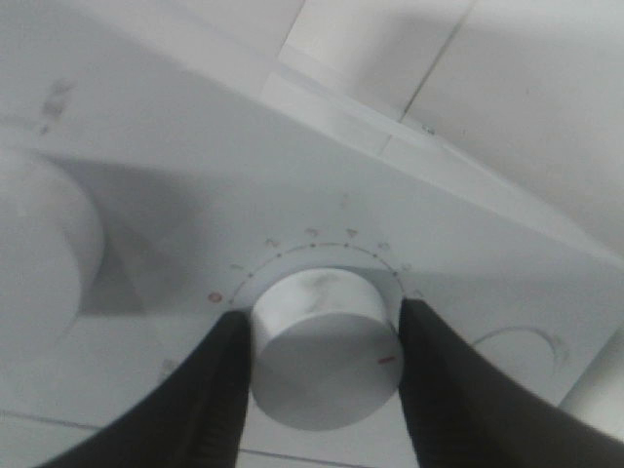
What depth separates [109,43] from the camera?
3.60 inches

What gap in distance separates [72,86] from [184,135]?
22 millimetres

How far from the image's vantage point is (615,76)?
0.199 m

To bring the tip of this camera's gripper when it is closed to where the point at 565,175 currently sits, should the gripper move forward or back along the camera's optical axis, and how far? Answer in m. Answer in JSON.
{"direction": "forward", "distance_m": 0.090}

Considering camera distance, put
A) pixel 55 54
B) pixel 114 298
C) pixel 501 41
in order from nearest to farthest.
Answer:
pixel 55 54, pixel 114 298, pixel 501 41

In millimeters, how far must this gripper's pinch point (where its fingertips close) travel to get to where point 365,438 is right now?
44

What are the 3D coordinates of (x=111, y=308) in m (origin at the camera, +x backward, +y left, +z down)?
(-0.112, 0.046, 0.021)

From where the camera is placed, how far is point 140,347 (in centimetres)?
11.7

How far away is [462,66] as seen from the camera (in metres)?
0.307

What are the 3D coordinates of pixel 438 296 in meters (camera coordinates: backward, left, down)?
(-0.128, -0.033, 0.021)

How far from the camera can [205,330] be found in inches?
4.68

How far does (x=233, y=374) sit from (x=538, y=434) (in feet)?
0.195

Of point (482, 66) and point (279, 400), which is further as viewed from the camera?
point (482, 66)

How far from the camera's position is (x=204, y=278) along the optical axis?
113 millimetres

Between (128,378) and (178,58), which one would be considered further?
(128,378)

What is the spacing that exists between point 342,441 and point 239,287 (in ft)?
0.200

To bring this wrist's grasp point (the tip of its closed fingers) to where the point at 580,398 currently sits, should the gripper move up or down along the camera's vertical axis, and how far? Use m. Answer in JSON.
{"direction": "down", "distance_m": 0.033}

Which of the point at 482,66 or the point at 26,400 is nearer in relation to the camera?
the point at 26,400

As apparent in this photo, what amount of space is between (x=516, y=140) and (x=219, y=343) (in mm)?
199

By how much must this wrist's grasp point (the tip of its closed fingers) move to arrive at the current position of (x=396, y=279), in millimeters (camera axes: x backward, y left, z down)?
(-3, -21, -15)

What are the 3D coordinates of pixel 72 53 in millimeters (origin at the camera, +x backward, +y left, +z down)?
(-91, 44, -30)

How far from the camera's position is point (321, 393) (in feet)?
0.368

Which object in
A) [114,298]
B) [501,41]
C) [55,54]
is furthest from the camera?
[501,41]

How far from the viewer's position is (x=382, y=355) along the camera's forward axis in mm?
111

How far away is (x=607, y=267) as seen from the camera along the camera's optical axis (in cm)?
13.8

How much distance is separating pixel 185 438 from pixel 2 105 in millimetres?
69

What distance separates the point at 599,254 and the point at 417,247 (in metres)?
0.055
